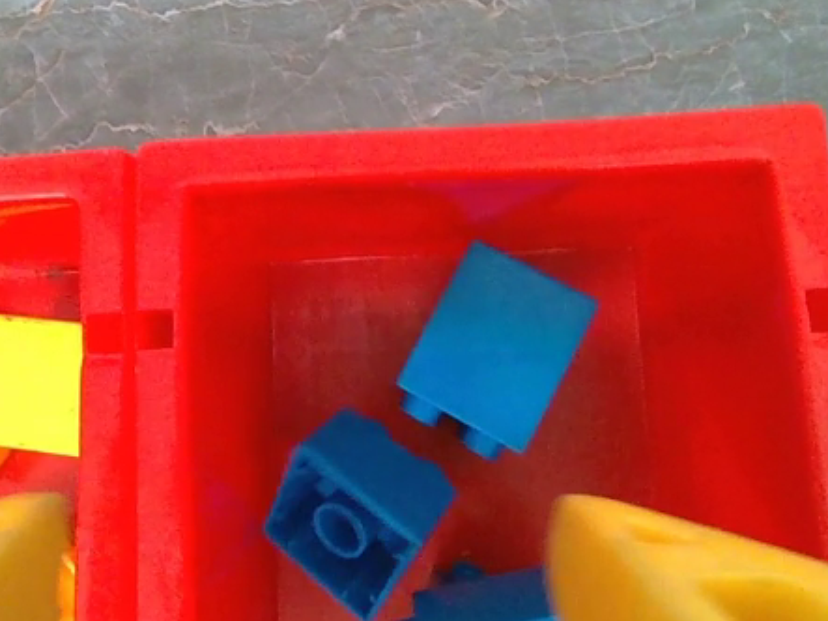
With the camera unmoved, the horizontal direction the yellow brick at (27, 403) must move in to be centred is right.
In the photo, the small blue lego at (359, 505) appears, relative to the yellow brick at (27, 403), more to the right.
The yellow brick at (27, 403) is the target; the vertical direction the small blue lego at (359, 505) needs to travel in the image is up.
